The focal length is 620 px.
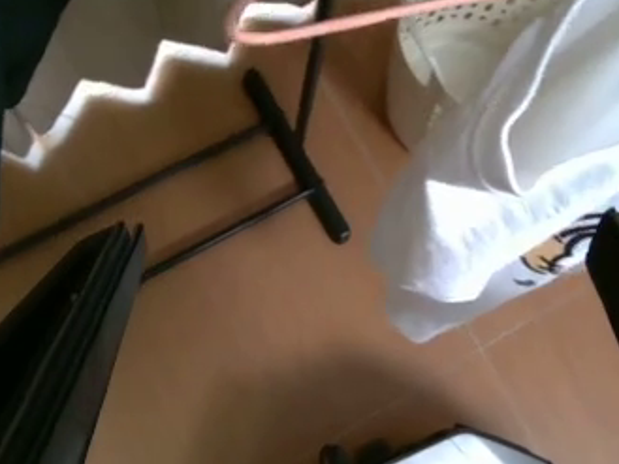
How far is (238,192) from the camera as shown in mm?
1228

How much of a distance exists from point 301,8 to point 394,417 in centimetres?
86.3

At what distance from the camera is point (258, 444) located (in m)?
1.098

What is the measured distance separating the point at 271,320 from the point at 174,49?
0.610 metres

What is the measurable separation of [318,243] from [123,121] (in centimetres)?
47.1

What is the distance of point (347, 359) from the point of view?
1.153m

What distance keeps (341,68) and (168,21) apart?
0.368 meters

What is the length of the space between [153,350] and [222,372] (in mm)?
137

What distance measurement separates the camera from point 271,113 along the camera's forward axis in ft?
4.113

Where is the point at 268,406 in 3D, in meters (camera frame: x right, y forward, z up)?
(-0.077, 1.118, -0.326)

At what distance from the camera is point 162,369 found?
112.6cm

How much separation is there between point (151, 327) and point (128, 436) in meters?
0.201

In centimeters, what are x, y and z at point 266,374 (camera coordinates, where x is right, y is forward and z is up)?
(-8.2, 113.4, -27.0)

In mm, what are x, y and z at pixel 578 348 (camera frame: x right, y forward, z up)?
(539, 1198, -235)

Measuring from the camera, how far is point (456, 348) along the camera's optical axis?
117.9 centimetres

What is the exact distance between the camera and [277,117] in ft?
4.101

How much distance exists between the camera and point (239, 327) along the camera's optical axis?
1.154 meters

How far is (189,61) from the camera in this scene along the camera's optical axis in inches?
51.36
